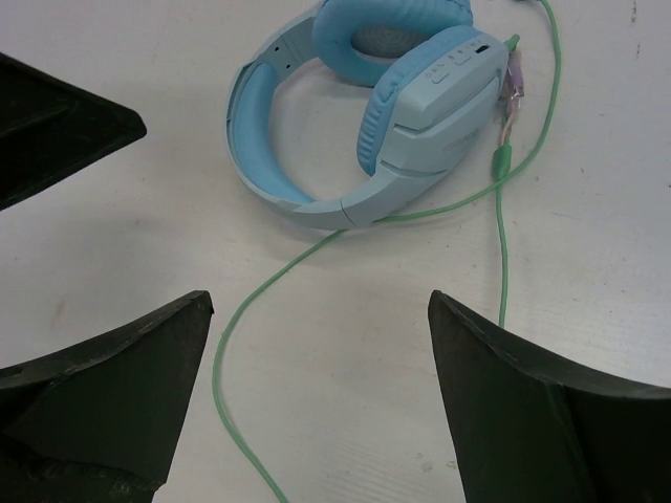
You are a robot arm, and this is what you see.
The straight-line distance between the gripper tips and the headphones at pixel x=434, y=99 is 0.15 metres.
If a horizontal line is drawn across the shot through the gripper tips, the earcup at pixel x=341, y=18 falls above it.
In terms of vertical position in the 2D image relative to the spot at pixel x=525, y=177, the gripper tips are further down.
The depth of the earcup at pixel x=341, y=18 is 0.29 metres.
